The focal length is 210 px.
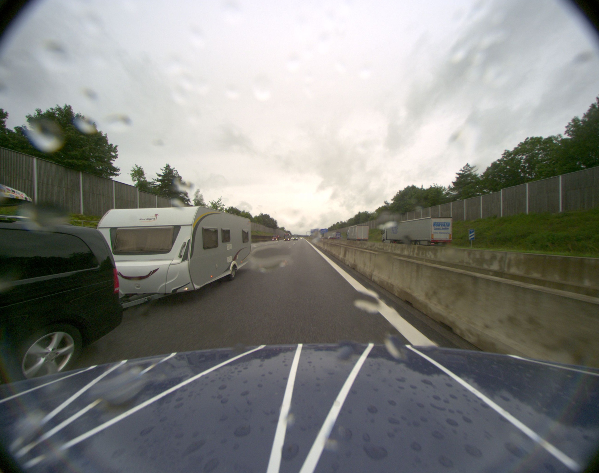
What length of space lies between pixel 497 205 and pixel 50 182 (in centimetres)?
6080

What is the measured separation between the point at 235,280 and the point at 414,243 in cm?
2834

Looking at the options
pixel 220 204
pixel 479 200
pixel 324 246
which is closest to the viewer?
pixel 324 246

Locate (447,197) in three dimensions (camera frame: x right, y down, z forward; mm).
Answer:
(36060, -10138, 51652)

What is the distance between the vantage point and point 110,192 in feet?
88.6

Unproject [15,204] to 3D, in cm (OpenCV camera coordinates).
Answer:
(-297, -36, 220)

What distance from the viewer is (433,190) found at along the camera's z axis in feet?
194

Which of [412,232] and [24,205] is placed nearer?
[24,205]

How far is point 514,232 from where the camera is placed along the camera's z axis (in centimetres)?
2866

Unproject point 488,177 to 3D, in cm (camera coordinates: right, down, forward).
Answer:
(3686, -1195, 4131)

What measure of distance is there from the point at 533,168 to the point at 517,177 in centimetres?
277

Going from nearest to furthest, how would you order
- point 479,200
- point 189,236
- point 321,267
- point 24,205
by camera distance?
point 24,205, point 189,236, point 321,267, point 479,200

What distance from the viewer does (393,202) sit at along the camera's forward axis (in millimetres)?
74548

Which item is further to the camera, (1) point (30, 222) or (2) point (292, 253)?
(2) point (292, 253)

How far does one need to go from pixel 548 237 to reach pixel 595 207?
7317 mm

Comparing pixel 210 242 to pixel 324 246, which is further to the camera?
pixel 324 246

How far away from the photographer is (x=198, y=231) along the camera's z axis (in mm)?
5287

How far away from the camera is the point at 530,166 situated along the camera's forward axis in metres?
35.7

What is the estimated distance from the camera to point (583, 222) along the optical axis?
75.1 feet

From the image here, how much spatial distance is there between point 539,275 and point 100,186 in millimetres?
37477

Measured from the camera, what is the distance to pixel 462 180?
47.7 metres

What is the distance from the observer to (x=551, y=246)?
22428 mm

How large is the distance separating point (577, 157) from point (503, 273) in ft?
114
